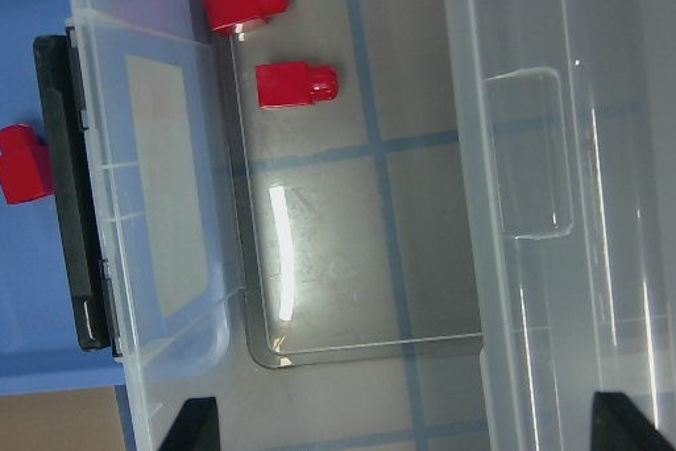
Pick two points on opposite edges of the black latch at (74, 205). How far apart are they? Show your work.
Physical size ~ 17.4 cm
Edges: (49, 35), (96, 349)
Size in the image = sqrt((96 - 49)**2 + (349 - 35)**2) = 317 px
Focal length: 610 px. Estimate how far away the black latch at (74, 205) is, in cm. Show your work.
Distance from the camera = focal length * physical size / size in the image = 610 * 17.4 / 317 = 33.5 cm
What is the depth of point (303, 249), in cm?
48.1
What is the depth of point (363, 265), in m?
0.480
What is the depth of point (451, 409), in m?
0.491
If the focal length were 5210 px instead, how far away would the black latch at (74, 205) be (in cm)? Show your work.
Distance from the camera = focal length * physical size / size in the image = 5210 * 17.4 / 317 = 286.0 cm
